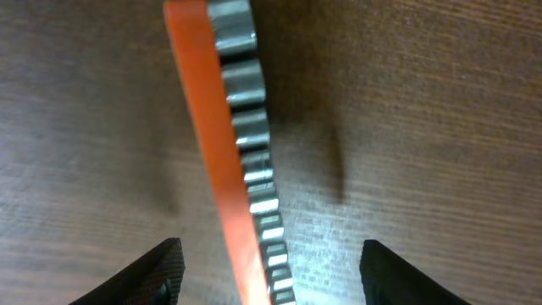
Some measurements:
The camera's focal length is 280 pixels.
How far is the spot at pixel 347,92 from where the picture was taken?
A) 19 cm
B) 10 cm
B) 10 cm
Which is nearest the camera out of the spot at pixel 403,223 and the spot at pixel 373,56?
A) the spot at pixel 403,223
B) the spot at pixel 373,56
B) the spot at pixel 373,56
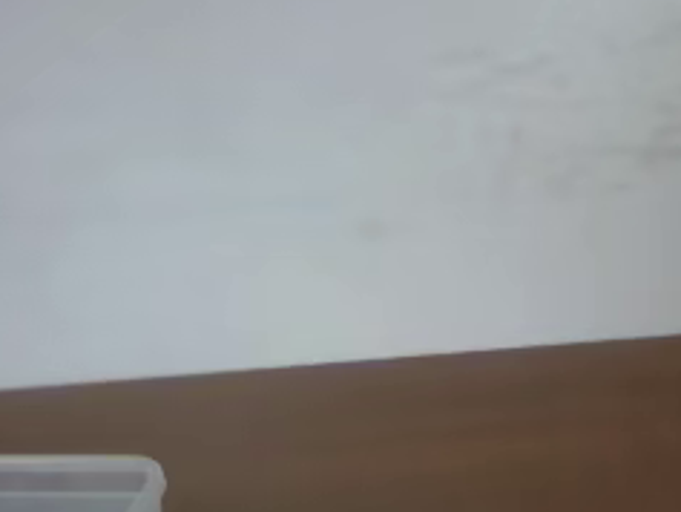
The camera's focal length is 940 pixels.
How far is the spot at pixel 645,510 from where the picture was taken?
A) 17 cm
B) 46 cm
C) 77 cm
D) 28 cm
B) 46 cm
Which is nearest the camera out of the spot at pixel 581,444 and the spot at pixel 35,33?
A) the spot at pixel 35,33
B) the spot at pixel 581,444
B) the spot at pixel 581,444
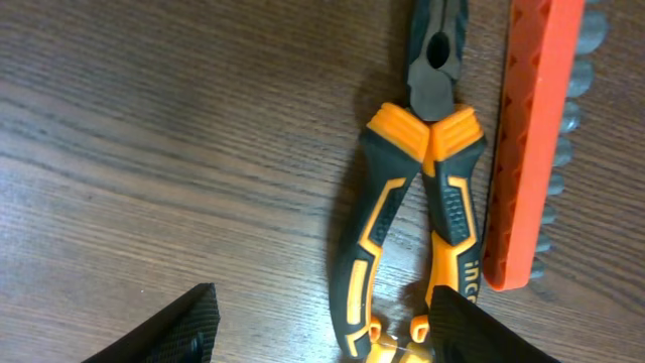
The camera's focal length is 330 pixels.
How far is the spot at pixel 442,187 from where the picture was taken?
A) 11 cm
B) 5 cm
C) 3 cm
A) 11 cm
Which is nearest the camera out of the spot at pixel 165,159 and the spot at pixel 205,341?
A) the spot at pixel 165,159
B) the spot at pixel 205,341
B) the spot at pixel 205,341
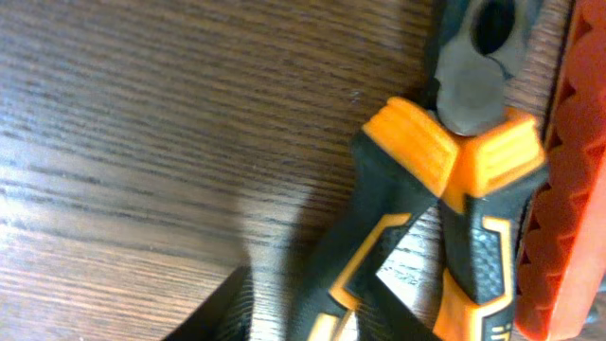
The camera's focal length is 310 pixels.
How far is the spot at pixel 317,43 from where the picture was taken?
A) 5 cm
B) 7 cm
B) 7 cm
